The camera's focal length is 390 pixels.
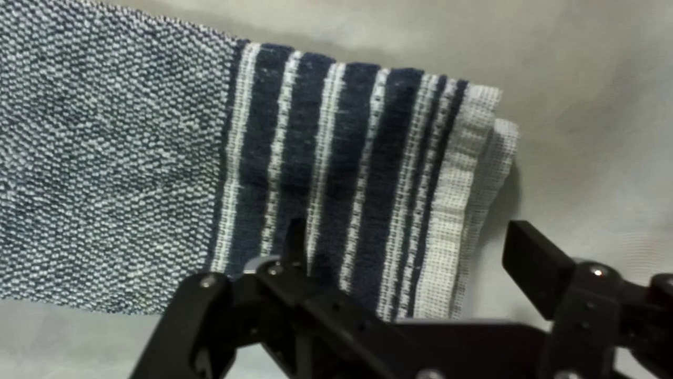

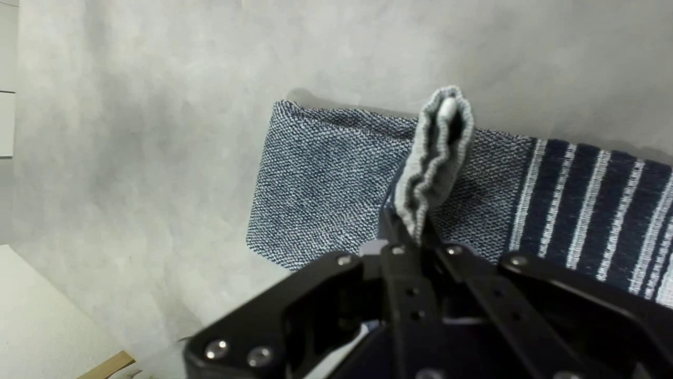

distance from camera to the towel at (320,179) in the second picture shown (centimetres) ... 35
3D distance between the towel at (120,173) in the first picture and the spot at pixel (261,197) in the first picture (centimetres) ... 7
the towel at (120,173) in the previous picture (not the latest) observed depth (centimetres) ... 18
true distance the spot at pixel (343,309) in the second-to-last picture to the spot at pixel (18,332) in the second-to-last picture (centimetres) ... 25
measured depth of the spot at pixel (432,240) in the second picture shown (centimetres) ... 14
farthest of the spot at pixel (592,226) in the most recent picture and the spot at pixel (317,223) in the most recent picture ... spot at pixel (317,223) in the most recent picture
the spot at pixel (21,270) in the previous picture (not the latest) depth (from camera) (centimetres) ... 18
